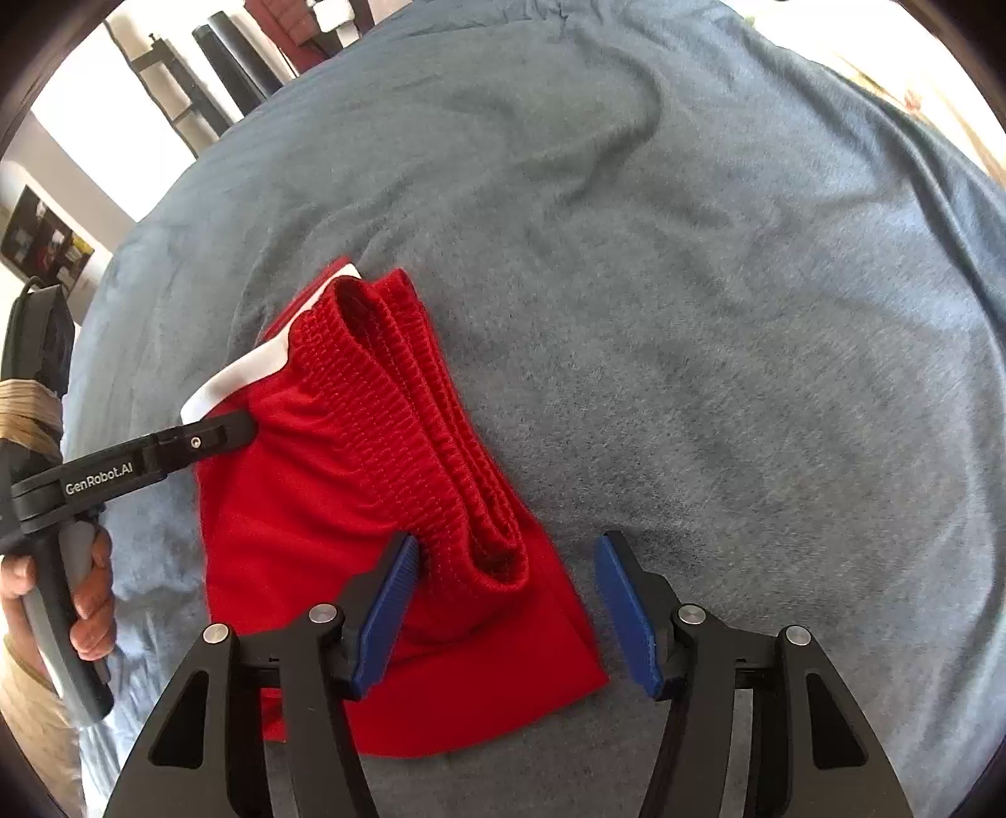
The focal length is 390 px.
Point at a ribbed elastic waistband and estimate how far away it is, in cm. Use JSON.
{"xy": [414, 428], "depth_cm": 11.5}
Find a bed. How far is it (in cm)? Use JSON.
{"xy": [691, 316], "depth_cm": 12.4}
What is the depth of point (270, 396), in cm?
13.6
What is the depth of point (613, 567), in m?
0.09
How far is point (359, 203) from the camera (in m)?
0.20
